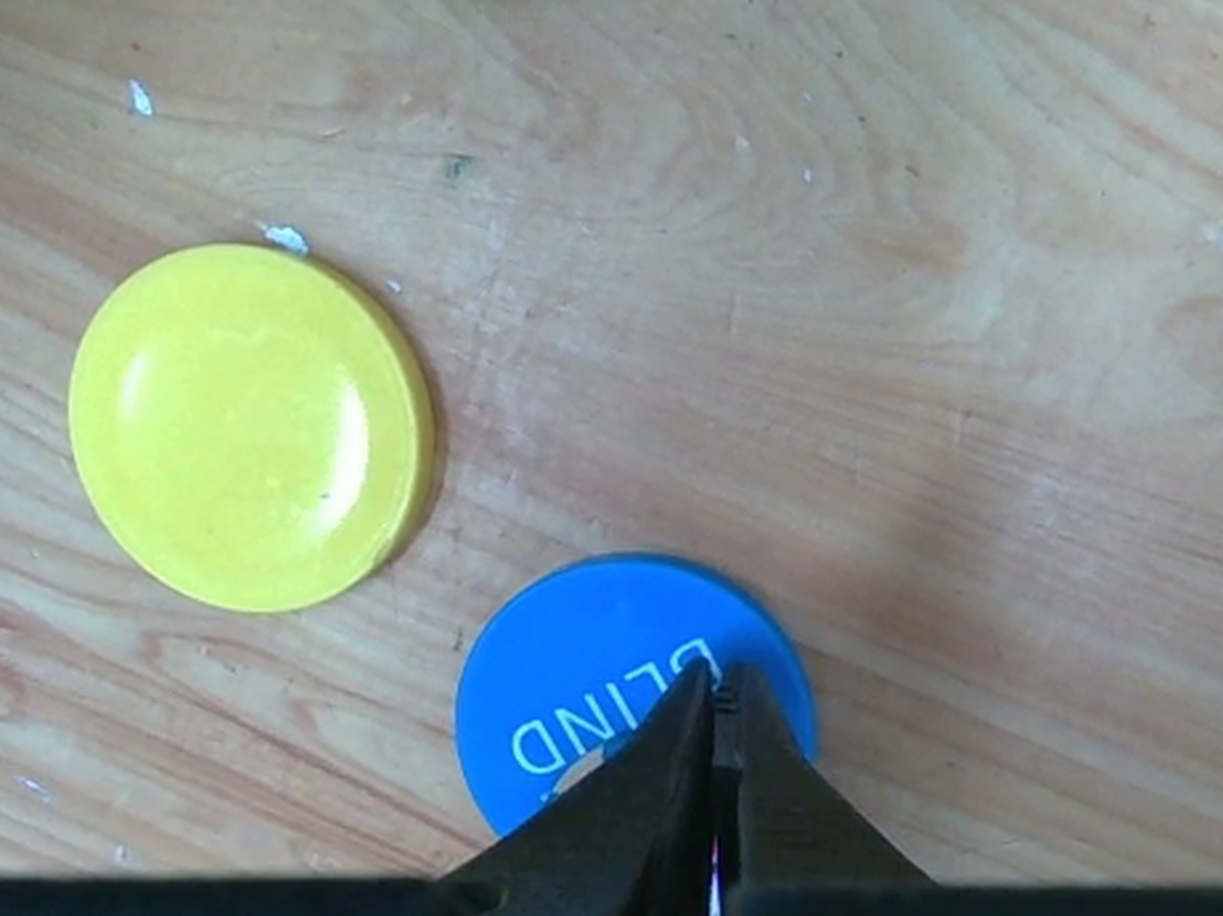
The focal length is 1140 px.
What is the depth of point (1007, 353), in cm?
14.6
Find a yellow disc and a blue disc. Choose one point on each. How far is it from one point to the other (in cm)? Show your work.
Yellow disc: pixel (255, 424), depth ≈ 15.2 cm
Blue disc: pixel (573, 684), depth ≈ 15.5 cm
Offset in the image plane ≈ 5.5 cm
Depth offset = 15.5 − 15.2 = 0.3 cm
Distance = √(offset in the image plane² + depth offset²) = √(5.5² + 0.3²) = 5.5 cm
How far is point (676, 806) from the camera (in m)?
0.096
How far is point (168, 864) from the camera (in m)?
0.173
